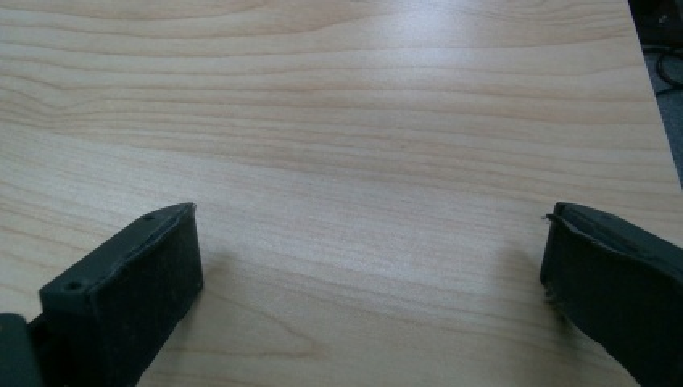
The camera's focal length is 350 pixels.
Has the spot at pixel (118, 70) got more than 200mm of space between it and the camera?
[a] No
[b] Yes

a

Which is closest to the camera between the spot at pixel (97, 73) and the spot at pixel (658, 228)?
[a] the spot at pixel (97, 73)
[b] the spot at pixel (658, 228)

b

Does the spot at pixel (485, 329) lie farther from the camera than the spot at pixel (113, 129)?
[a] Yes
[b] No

b

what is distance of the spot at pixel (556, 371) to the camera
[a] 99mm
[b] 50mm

a

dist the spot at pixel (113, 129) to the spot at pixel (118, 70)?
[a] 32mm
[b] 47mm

a

